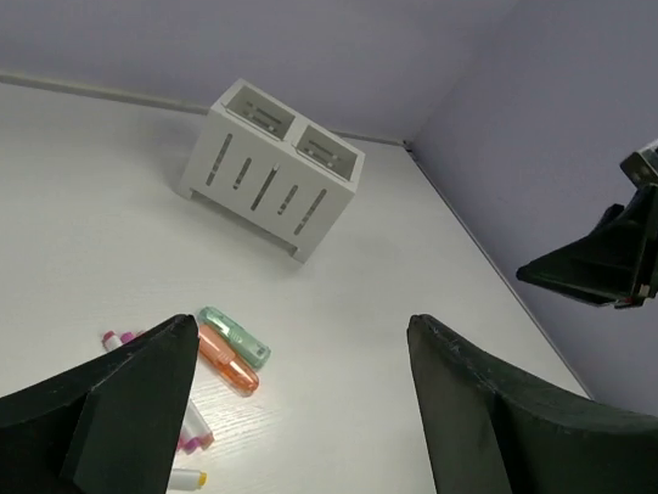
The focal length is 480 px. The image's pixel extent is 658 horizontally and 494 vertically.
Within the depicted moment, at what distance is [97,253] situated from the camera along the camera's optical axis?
479 mm

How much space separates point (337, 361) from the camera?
0.544m

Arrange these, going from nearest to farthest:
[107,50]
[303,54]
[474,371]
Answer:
[474,371] → [107,50] → [303,54]

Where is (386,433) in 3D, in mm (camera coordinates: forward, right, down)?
(510, 62, 204)

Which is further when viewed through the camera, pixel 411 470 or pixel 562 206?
pixel 562 206

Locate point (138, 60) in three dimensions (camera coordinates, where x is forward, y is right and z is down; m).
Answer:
(0.681, -0.272, -0.265)

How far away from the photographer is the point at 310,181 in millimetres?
560

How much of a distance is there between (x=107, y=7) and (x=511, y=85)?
71.3 centimetres

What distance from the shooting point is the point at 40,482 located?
0.211 ft

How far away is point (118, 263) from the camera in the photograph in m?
0.483

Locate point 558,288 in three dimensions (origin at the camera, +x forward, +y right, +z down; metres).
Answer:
(0.440, 0.212, 0.039)

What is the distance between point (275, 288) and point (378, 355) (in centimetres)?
15.2

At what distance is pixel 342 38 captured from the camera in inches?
32.01

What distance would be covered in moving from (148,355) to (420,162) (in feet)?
3.442

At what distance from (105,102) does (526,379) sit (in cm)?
68.8

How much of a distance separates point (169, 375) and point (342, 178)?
461 mm

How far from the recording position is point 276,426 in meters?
0.451

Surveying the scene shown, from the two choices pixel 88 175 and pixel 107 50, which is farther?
pixel 107 50

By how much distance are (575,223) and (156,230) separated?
70.1cm

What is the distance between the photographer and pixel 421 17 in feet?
2.799

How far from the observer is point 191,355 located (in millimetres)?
141

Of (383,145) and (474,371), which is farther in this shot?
(383,145)

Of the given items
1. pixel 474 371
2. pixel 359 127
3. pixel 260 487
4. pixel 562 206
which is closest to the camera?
pixel 474 371
